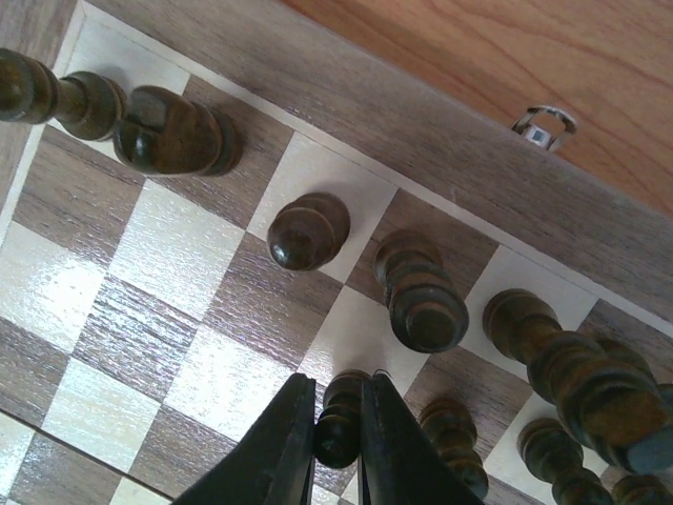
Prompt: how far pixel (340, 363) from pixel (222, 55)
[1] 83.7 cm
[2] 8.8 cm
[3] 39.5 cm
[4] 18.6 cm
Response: [2] 8.8 cm

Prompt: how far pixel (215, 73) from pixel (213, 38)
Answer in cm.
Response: 0.8 cm.

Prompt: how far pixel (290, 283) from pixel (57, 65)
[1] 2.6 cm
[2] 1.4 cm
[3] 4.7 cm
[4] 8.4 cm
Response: [4] 8.4 cm

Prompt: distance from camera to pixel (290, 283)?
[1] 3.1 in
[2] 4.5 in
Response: [2] 4.5 in

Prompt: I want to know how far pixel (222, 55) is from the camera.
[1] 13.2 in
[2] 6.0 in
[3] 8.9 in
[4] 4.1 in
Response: [4] 4.1 in

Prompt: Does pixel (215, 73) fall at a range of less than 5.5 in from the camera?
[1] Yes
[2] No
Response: [1] Yes

